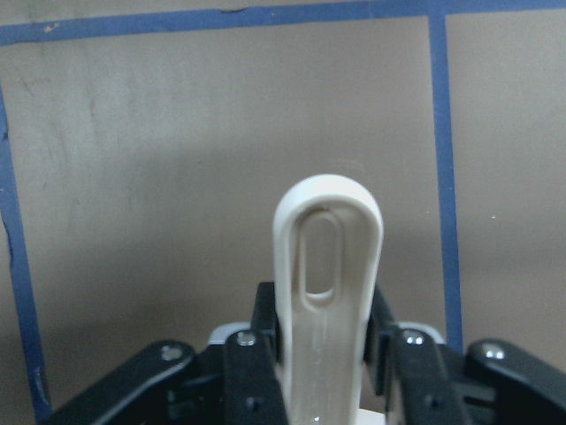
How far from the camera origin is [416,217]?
0.222 m

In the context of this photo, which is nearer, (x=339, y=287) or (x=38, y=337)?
(x=339, y=287)

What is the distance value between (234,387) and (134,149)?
0.155 metres

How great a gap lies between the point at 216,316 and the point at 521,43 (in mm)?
221

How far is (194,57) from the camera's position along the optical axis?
208mm

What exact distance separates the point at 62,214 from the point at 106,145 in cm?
4.2

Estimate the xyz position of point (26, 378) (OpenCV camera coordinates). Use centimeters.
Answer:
(-13.7, 8.8, 21.4)

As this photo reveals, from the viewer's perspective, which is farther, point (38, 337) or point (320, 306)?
point (38, 337)

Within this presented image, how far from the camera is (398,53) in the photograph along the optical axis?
0.216 meters

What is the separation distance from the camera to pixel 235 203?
214 mm

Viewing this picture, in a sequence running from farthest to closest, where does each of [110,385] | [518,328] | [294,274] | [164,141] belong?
[518,328]
[164,141]
[294,274]
[110,385]

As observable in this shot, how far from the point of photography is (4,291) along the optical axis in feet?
0.686

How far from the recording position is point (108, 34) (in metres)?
0.205

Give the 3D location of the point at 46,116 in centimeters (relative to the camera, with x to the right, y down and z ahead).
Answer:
(-12.1, -4.8, 20.5)

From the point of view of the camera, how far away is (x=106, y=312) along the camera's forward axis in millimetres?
214

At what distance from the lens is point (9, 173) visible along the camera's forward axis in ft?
0.674

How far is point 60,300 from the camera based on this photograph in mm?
212

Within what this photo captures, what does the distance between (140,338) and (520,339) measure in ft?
0.694

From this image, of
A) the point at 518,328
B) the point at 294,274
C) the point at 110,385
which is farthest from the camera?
the point at 518,328

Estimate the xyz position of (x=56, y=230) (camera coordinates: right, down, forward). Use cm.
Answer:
(-11.8, 1.0, 20.9)

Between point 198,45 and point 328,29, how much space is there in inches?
2.66

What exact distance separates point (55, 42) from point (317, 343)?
0.191 m

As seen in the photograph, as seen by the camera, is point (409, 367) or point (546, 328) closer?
point (409, 367)
